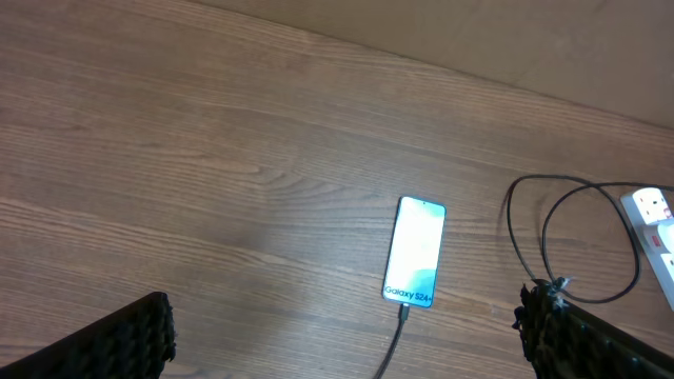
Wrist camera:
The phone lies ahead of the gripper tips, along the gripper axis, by 13 inches.
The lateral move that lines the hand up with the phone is 4 inches right.
